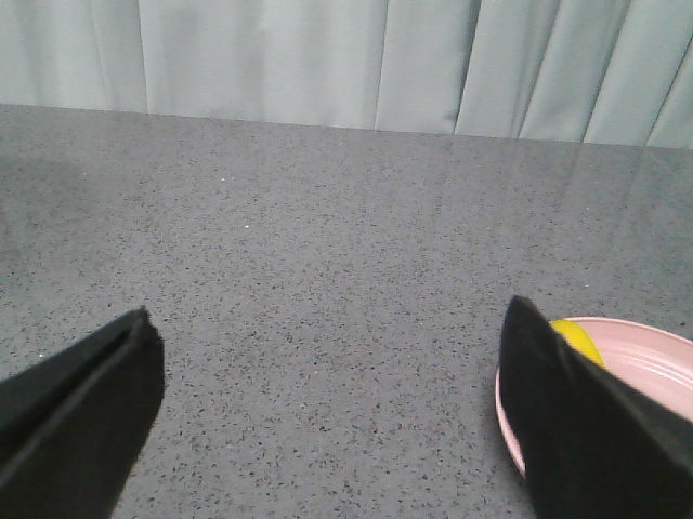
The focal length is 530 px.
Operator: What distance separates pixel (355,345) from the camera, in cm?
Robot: Estimated at 39.8 cm.
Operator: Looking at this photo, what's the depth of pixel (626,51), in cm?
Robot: Looks like 71.5 cm.
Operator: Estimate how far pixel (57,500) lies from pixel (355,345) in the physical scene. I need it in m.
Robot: Approximately 0.334 m.
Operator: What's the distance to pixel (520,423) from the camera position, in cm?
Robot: Around 10.0 cm.
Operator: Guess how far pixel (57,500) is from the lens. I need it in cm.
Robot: Around 7.1 cm.
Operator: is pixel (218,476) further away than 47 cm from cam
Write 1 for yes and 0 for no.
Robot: 0
